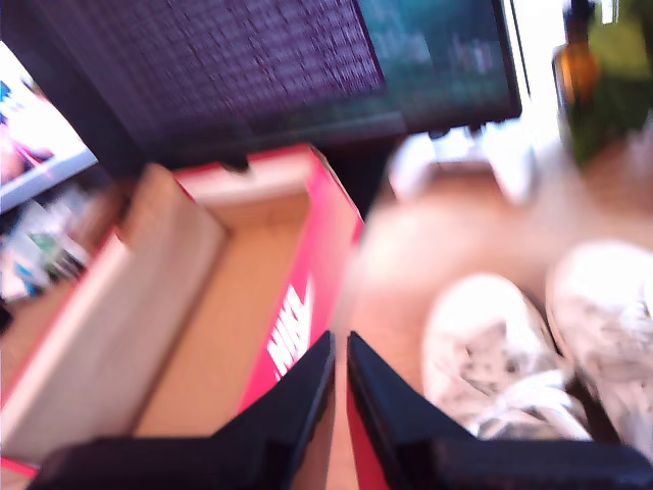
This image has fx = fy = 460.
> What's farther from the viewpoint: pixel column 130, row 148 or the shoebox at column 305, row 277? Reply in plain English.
pixel column 130, row 148
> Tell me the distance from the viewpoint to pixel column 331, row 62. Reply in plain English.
The depth is 0.404m.
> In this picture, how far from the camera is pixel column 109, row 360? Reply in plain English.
Close to 0.480m.
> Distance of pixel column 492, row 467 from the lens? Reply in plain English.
0.053m, roughly.
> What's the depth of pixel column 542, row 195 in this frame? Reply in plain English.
Depth: 0.461m.
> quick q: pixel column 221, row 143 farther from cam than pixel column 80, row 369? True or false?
True
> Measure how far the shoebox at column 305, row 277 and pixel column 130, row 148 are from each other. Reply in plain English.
I get 0.330m.
